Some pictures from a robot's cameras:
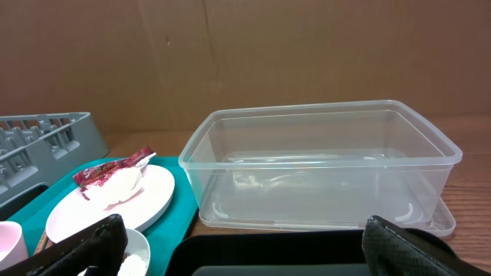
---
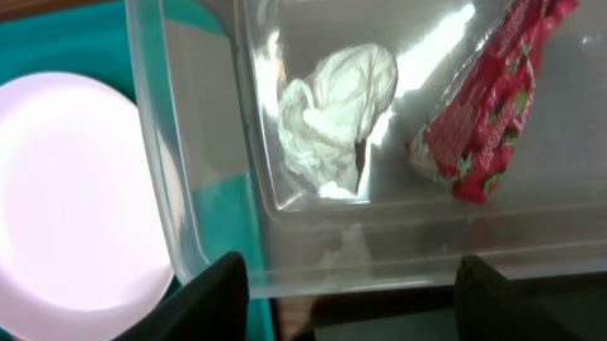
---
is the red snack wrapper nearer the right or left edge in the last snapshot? right
